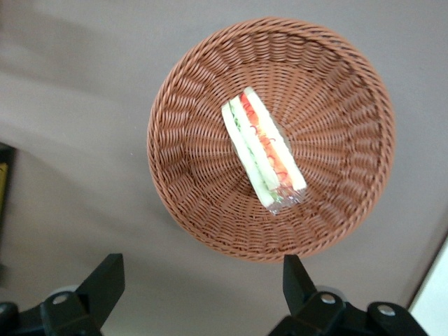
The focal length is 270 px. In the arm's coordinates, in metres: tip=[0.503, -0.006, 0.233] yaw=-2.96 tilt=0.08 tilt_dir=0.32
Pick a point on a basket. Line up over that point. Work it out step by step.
Basket: pixel (178, 150)
Where the gripper would land: (228, 181)
Error right in the picture ≈ -0.068 m
Error up in the picture ≈ 0.044 m
Picture right, in the arm's axes = (cos(yaw), sin(yaw)) = (cos(-2.96), sin(-2.96)) = (-0.984, -0.181)
Picture up, in the arm's axes = (-sin(yaw), cos(yaw)) = (0.181, -0.984)
Move = error right × picture right + error up × picture up = -0.068 × (-0.984, -0.181) + 0.044 × (0.181, -0.984) = (0.075, -0.031) m
Target = tip + move = (0.503, -0.006) + (0.075, -0.031) = (0.578, -0.037) m
Length of the move = √(0.075² + (-0.031)²) = 0.081 m
Lined up before moving (within 0.02 m)? 0.081 ≥ 0.02, so no
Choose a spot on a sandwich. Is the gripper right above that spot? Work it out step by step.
Sandwich: pixel (262, 153)
Where the gripper would land: (228, 181)
Error right in the picture ≈ 0.042 m
Error up in the picture ≈ 0.049 m
Picture right, in the arm's axes = (cos(yaw), sin(yaw)) = (cos(-2.96), sin(-2.96)) = (-0.984, -0.181)
Picture up, in the arm's axes = (-sin(yaw), cos(yaw)) = (0.181, -0.984)
Move = error right × picture right + error up × picture up = 0.042 × (-0.984, -0.181) + 0.049 × (0.181, -0.984) = (-0.032, -0.056) m
Target = tip + move = (0.503, -0.006) + (-0.032, -0.056) = (0.471, -0.062) m
Length of the move = √((-0.032)² + (-0.056)²) = 0.064 m
Lined up (within 0.02 m)? 0.064 ≥ 0.02, so no
